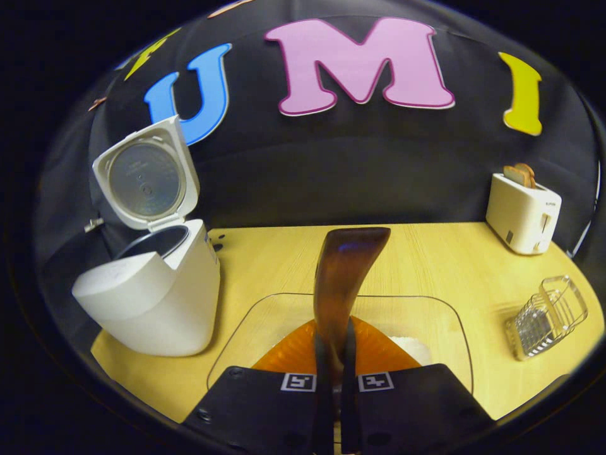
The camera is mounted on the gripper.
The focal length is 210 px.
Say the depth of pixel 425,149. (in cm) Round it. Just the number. 35
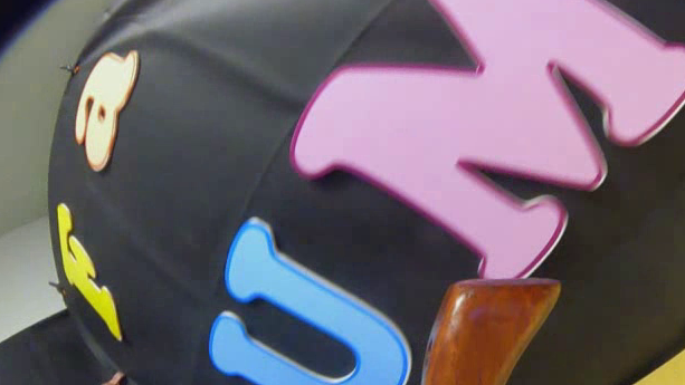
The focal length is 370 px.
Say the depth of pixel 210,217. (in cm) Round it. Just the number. 44
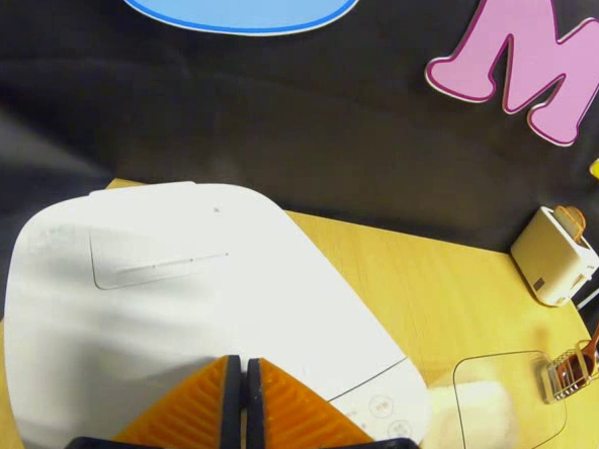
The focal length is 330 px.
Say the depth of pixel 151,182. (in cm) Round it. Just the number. 51
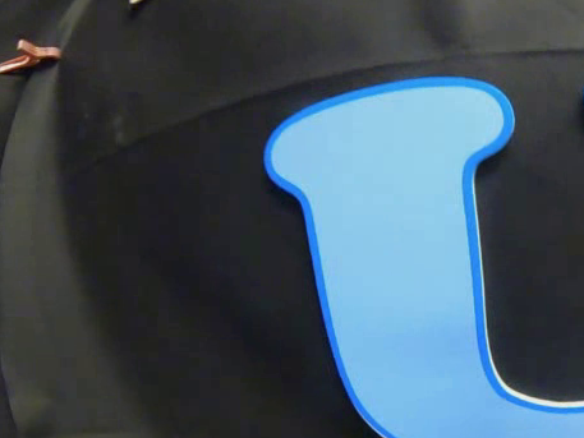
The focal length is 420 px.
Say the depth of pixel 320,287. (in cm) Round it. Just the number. 28
